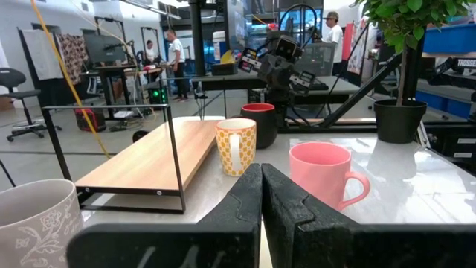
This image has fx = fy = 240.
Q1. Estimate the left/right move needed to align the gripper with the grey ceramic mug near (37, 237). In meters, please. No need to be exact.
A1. left: 0.23

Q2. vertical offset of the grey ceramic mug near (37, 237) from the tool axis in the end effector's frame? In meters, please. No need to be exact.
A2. down: 0.14

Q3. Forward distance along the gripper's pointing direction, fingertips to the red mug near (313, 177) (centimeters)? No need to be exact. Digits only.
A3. 20

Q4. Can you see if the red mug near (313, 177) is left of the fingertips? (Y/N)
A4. N

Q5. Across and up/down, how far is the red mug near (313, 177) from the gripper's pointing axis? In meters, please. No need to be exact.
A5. right: 0.09 and down: 0.11

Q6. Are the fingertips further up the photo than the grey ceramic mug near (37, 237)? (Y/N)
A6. Y

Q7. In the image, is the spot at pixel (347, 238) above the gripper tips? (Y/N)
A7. N

